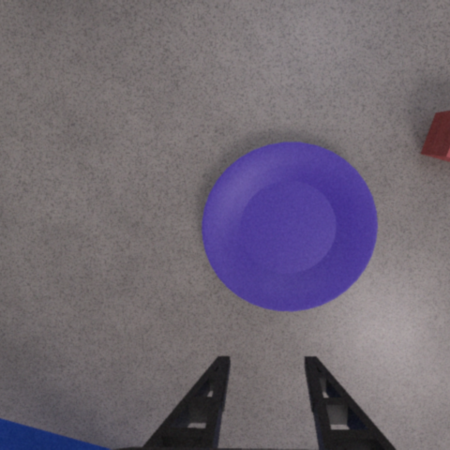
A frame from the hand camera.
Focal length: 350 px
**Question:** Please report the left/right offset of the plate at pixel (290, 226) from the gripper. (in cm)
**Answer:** right by 2.6

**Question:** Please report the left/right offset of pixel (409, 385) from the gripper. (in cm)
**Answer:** right by 17.2

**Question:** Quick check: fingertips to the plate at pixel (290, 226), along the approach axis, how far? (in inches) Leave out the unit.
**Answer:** 8.9

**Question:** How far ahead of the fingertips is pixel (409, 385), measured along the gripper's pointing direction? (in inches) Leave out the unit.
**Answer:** 8.8

